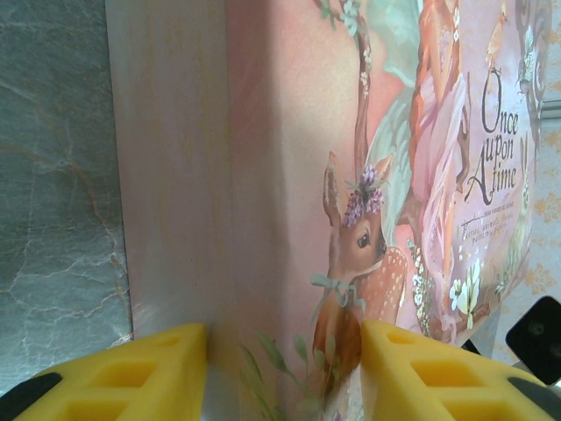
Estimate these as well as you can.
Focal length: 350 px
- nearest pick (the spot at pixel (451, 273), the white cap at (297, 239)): Not visible.
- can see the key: No.
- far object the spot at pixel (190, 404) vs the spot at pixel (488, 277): The spot at pixel (488, 277).
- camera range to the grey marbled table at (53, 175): 109 mm.
